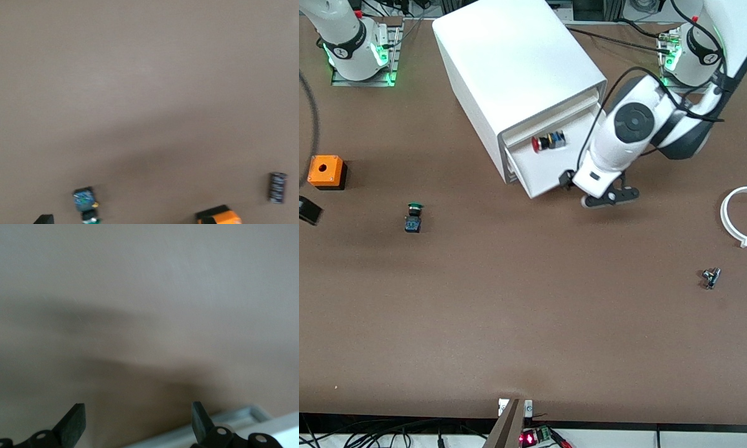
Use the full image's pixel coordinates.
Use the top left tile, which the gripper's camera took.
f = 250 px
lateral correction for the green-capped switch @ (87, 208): left
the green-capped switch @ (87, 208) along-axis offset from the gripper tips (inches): 12.4
